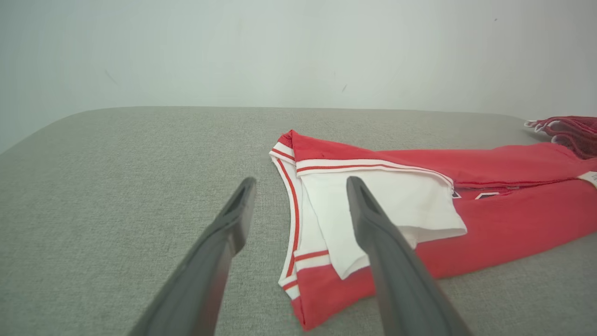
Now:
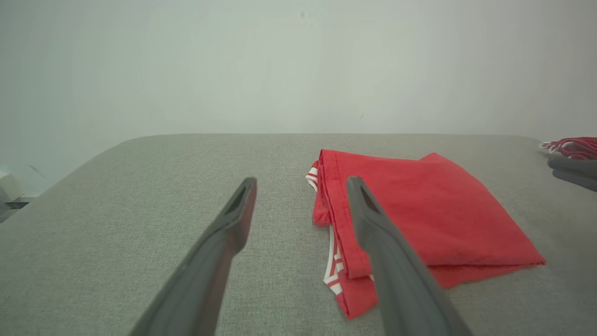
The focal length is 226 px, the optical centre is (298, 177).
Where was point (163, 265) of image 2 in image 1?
[90, 268]
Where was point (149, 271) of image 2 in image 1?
[71, 276]
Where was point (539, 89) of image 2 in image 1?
[524, 66]
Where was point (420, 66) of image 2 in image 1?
[405, 34]
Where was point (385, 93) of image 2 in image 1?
[367, 64]
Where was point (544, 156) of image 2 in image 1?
[529, 134]
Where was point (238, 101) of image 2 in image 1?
[203, 69]
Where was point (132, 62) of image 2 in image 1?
[75, 21]
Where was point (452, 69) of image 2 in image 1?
[439, 40]
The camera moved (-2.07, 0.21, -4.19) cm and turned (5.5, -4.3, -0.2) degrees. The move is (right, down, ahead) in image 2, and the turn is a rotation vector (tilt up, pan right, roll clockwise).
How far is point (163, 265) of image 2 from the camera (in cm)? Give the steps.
Same point in image 1: (90, 268)
Lens distortion: too large to triangulate
Depth by eye: about 21.7 cm
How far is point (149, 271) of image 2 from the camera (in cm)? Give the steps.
Same point in image 1: (71, 276)
Lens distortion: too large to triangulate
Depth by eye: about 21.2 cm
